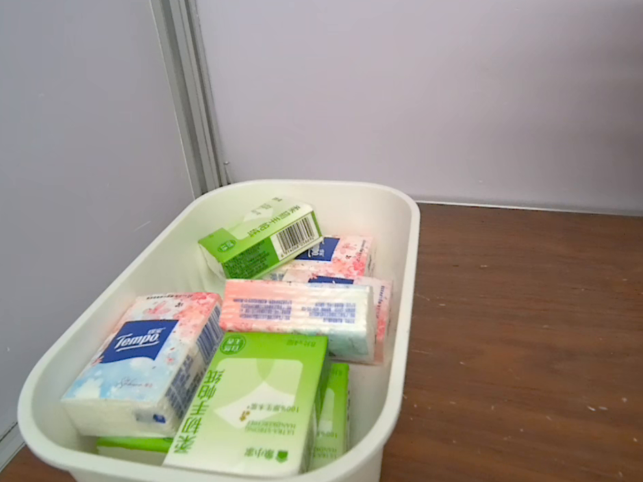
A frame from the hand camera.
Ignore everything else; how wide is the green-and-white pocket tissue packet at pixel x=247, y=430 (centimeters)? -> 5.5 cm
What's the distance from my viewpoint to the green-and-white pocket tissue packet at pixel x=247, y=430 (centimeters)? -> 18.6 cm
